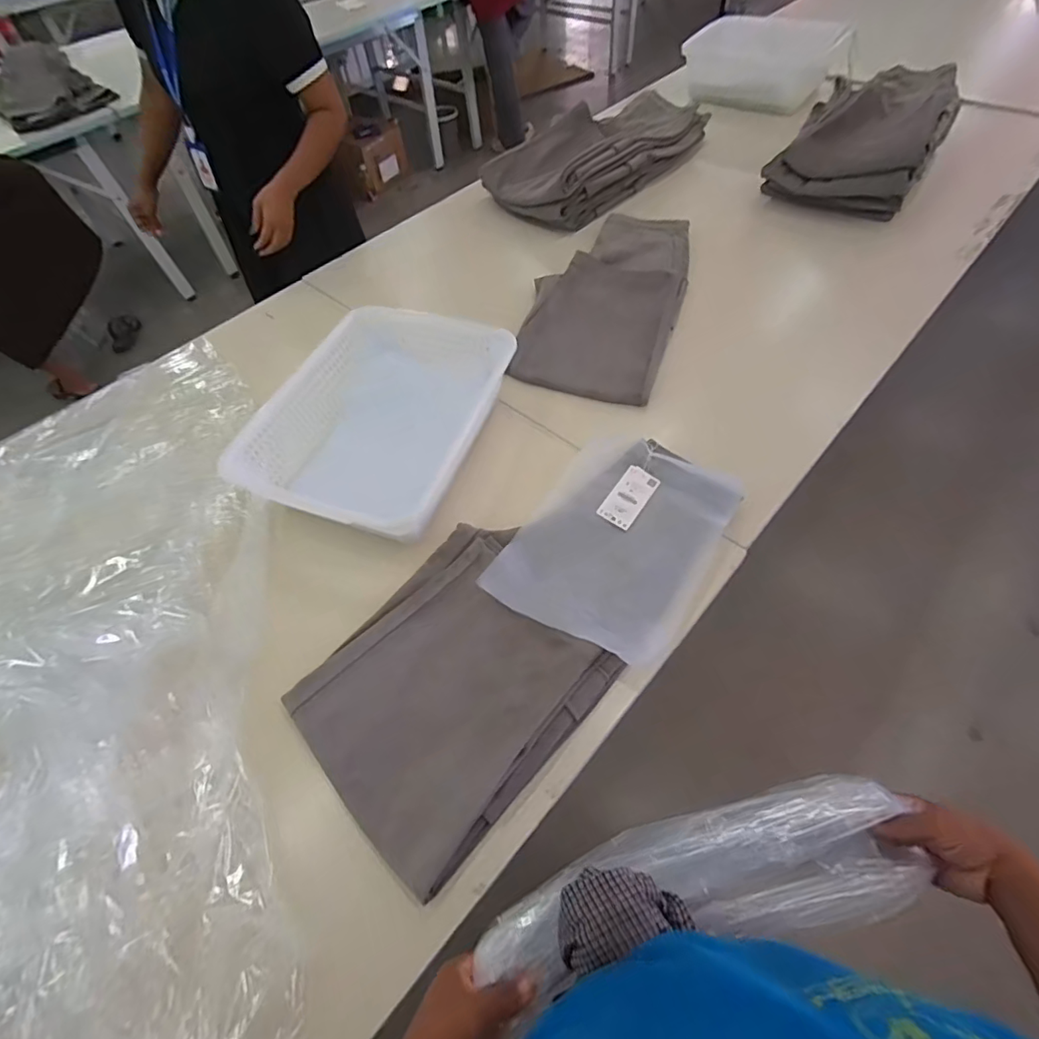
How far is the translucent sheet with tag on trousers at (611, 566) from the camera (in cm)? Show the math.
Opposite edges: (658, 446), (564, 633)
Real size ≈ 31.5 cm
Apparent size = √((658 - 564)² + (633 - 446)²) = 209 px
Focal length ≈ 510 px
Distance from the camera = focal length × real size / apparent size = 510 × 31.5 / 209 = 76.9 cm
